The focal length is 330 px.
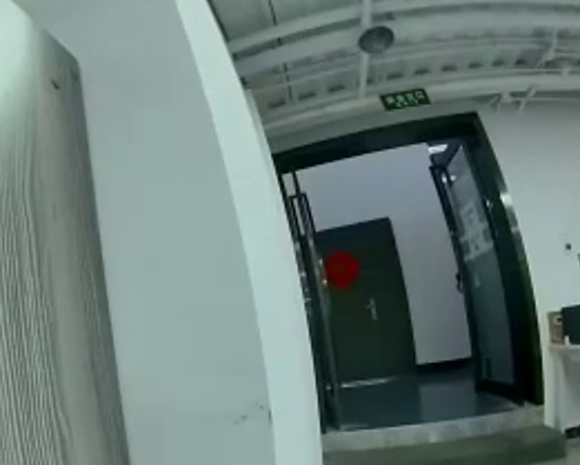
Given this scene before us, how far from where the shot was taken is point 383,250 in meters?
4.598

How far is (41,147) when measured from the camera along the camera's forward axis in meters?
0.166

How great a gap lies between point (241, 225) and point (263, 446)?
125mm

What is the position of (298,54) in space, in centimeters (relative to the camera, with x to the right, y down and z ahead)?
(11.4, -112.5, 229.2)

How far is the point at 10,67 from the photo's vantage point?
6.18 inches

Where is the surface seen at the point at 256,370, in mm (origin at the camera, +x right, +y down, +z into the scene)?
(-15, 73, 175)

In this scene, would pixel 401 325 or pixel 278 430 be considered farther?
pixel 401 325

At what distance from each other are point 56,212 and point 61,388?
101mm

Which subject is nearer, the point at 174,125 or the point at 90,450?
the point at 90,450

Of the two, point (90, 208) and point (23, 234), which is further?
point (90, 208)

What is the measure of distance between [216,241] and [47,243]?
0.312ft

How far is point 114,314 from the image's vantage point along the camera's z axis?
7.36 inches

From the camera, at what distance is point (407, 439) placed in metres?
2.311

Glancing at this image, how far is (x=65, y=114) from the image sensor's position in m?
0.206

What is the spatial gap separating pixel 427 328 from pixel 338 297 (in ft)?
3.731

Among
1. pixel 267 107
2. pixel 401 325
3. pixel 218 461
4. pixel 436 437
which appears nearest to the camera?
pixel 218 461

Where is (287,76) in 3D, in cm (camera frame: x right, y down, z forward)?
(3.5, -110.8, 258.8)

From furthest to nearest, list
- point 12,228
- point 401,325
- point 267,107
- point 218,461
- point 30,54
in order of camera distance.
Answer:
point 401,325, point 267,107, point 30,54, point 218,461, point 12,228

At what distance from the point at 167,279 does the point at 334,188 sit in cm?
435.2

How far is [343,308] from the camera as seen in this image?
4.391 metres

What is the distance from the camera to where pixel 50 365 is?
0.119 m

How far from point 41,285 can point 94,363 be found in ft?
0.185

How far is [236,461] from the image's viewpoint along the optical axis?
0.523 ft
